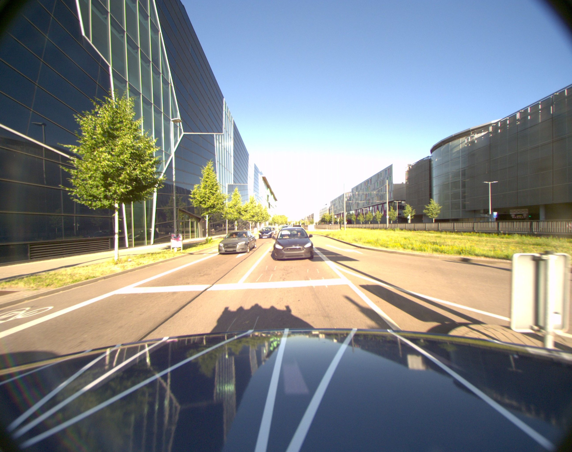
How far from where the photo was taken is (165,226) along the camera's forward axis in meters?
19.2

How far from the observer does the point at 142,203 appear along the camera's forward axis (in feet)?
29.2

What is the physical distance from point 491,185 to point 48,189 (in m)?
68.2

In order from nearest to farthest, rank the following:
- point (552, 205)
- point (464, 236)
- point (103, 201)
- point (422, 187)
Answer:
1. point (103, 201)
2. point (464, 236)
3. point (552, 205)
4. point (422, 187)

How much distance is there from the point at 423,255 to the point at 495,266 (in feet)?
8.27

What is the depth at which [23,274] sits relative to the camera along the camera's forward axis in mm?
7576

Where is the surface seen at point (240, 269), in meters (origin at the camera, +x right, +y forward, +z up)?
(-1.92, 8.20, -1.67)

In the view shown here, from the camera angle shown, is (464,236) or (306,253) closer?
(306,253)

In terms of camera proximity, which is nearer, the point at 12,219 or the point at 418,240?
the point at 12,219

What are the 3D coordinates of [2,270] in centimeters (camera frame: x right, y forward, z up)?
(-1161, 820, -173)

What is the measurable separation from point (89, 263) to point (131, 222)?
610 centimetres

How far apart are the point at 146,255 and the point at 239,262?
6534 mm

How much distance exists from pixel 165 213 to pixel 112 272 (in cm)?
1256

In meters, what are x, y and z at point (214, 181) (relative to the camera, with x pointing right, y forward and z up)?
(-6.41, 17.80, 4.18)

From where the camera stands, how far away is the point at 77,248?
11.4 meters

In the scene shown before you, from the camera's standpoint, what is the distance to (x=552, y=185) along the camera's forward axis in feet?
117

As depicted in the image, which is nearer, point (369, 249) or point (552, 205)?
point (369, 249)

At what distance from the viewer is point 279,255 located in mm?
8388

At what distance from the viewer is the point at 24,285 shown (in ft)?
20.1

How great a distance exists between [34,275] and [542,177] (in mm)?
63061

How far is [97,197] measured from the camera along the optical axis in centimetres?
850

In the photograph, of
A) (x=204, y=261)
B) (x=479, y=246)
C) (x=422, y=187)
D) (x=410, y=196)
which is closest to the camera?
(x=204, y=261)

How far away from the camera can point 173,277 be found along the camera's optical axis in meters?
7.22
